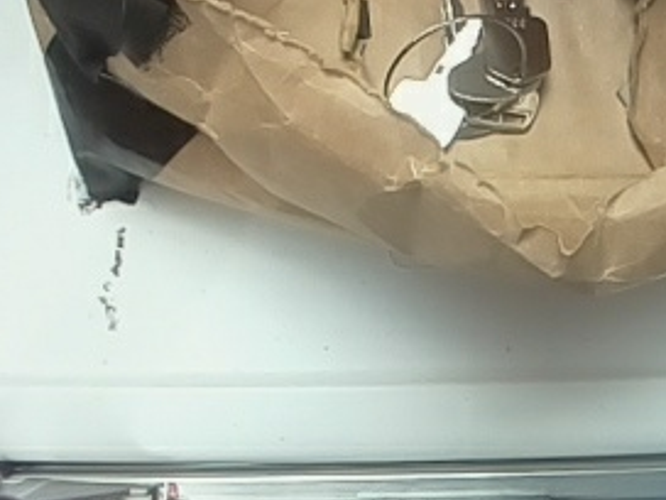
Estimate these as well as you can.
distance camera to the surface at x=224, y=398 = 28.5cm
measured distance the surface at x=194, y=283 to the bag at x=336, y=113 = 13.3cm
